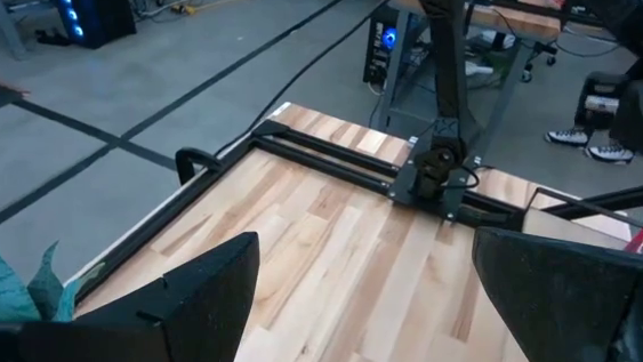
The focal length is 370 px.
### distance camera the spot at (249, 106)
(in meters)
2.558 meters.

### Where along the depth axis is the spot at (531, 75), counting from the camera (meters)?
3.104 meters.

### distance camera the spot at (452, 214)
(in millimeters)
636 millimeters.

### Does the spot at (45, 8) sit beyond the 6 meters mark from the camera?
No.

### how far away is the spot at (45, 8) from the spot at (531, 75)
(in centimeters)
403.6 centimeters.

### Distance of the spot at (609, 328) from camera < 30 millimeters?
No.

